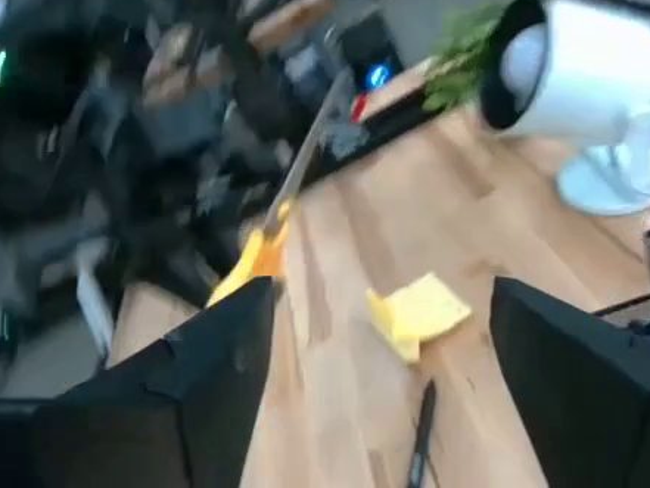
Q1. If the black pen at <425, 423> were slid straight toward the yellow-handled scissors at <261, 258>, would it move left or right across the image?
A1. Left.

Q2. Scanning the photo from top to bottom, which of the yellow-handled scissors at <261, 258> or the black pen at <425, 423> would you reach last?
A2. The black pen.

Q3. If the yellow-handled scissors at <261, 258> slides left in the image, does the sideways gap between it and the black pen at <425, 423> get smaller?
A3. No.

